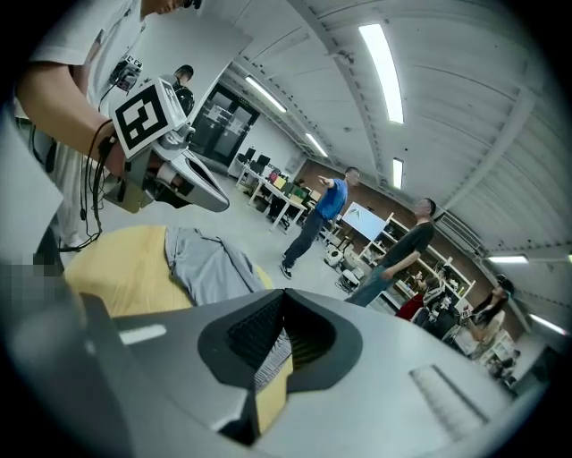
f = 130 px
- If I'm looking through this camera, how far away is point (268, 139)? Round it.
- 500 centimeters.
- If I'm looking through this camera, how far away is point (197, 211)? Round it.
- 190 centimeters.
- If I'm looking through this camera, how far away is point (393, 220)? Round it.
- 322 centimeters.
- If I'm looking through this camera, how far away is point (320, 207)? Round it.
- 175 centimeters.
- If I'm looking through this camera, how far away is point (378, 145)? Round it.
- 246 centimeters.
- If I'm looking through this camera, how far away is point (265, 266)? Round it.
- 177 centimeters.
